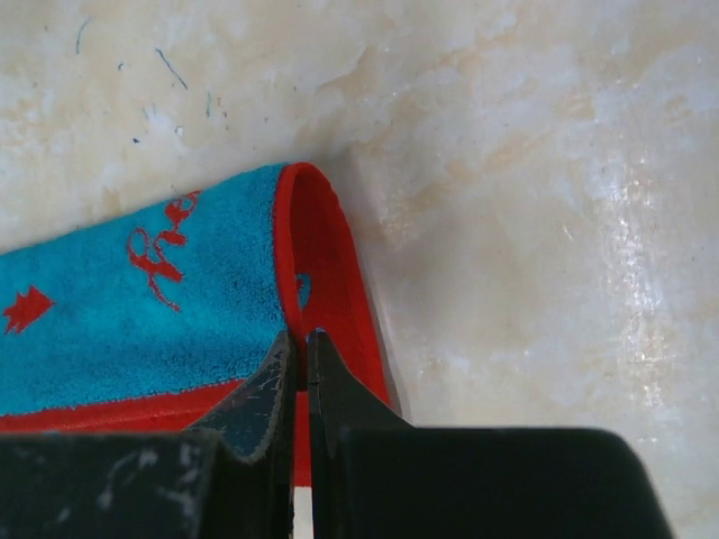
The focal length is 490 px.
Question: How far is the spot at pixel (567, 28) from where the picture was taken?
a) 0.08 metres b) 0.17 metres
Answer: b

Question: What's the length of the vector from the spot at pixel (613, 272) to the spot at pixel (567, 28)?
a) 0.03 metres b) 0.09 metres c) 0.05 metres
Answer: b

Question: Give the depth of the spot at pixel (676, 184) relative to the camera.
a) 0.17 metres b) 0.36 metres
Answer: a

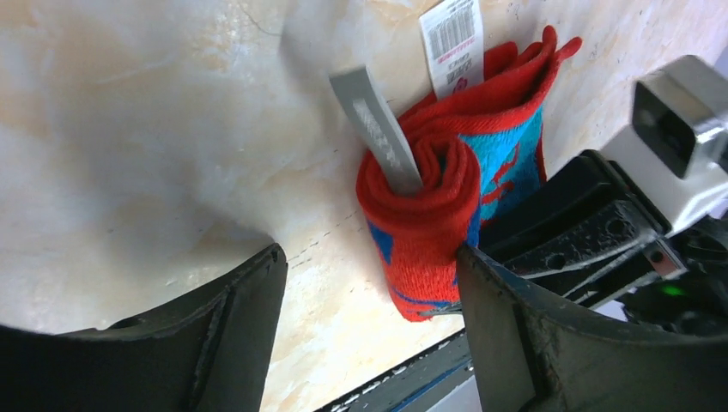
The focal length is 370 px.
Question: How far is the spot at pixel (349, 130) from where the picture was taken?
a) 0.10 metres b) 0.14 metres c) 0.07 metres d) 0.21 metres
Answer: b

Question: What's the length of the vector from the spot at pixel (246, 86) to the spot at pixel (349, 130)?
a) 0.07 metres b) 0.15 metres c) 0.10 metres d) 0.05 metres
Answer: d

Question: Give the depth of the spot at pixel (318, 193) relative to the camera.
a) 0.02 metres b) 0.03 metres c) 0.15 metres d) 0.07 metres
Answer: c

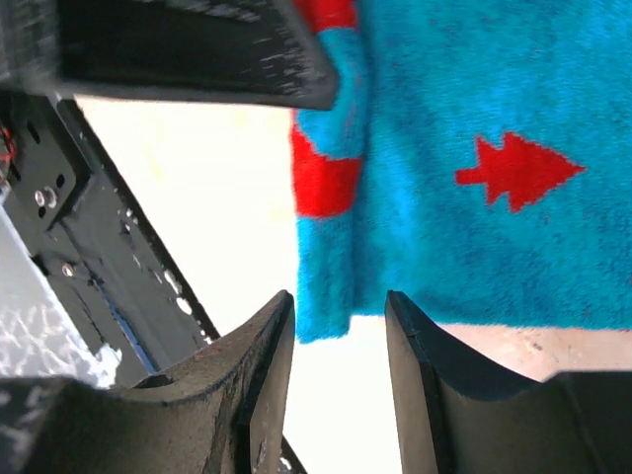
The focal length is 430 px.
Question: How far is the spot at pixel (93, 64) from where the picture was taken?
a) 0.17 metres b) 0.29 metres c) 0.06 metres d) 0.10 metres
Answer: d

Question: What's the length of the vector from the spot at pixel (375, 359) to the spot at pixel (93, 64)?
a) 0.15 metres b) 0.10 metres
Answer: a

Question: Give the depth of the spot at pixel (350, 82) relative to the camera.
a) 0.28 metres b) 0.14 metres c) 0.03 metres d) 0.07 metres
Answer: b

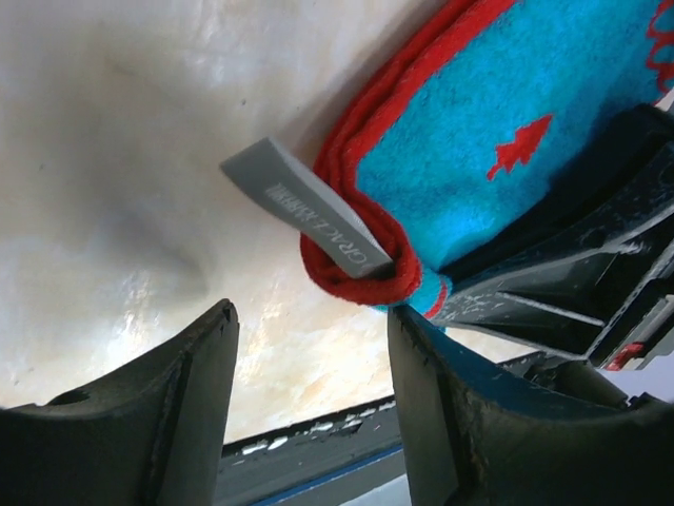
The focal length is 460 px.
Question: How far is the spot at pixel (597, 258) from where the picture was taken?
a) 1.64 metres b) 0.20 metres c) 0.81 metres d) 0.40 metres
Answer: b

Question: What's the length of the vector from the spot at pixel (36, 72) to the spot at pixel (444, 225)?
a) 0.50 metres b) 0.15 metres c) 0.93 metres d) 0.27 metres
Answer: b

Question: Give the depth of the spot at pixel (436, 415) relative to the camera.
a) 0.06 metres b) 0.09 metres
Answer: b

